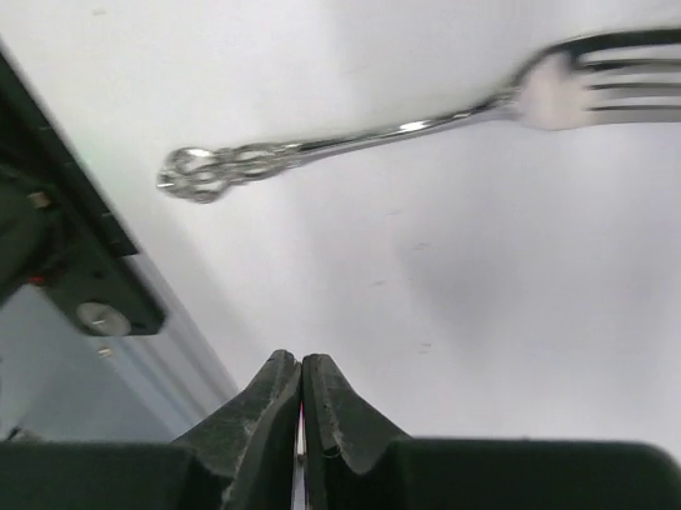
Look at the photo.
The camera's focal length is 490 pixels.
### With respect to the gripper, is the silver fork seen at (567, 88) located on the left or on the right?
Right.

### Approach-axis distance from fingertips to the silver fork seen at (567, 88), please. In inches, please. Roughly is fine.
2 in.

